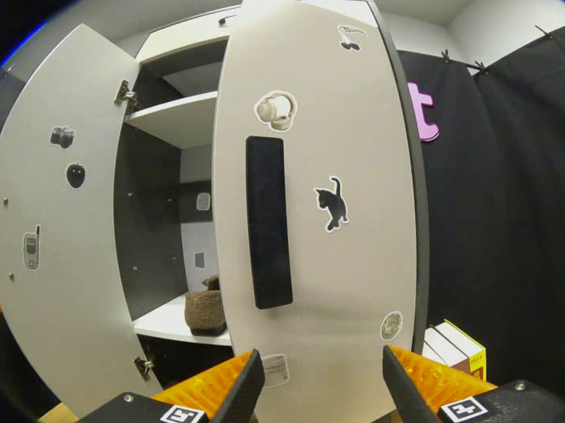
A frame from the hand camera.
[INFO] camera depth of the spot at pixel column 486, row 303: 663mm
[INFO] farther target (the spot at pixel column 286, row 135, the spot at pixel column 120, row 352): the spot at pixel column 120, row 352
[INFO] lens-to-spot at pixel column 369, row 247 distance: 285mm
[INFO] more distant: the spot at pixel column 191, row 262 or the spot at pixel column 301, row 68: the spot at pixel column 191, row 262
[INFO] measured depth of the spot at pixel column 511, row 189: 677mm
